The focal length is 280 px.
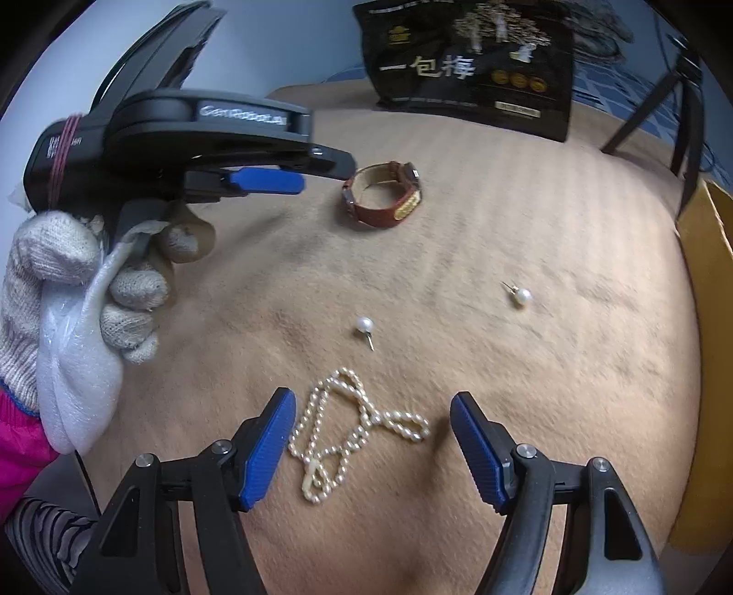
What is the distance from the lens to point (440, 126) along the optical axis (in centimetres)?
24.0

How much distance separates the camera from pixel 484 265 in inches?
6.19

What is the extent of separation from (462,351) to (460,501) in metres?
0.076

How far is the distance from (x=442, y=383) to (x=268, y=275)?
143 mm

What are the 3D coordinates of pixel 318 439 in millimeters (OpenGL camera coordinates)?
(-26, -63, -136)

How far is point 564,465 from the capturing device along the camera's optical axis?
6.3 cm

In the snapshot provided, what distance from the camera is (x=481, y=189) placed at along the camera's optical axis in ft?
0.610

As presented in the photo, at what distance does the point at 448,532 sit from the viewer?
10.0 centimetres

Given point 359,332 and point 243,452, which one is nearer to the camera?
point 243,452

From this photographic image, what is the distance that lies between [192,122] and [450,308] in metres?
0.149

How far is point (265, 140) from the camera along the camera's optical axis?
88 millimetres

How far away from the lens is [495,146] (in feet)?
0.681

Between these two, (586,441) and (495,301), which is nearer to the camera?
(586,441)

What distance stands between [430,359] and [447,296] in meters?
0.039

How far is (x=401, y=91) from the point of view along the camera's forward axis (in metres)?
0.255

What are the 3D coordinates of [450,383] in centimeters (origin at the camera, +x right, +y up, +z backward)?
(4.0, -3.3, -13.3)

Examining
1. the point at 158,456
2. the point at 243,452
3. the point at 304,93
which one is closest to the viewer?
the point at 243,452
